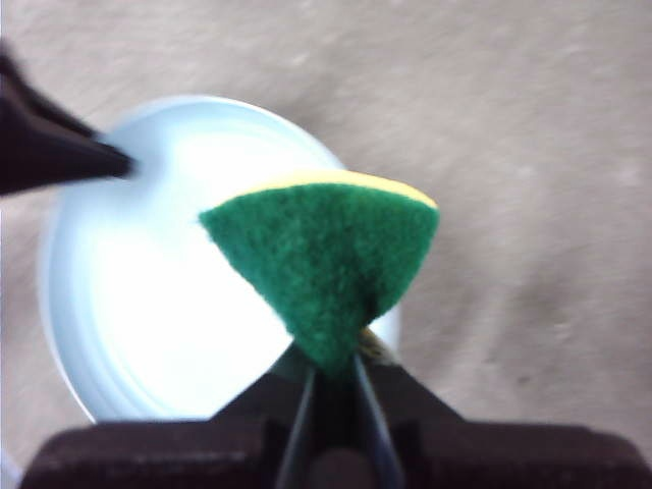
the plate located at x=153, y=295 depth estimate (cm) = 26.9
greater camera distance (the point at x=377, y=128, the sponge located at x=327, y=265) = point at x=377, y=128
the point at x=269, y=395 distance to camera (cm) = 8.7
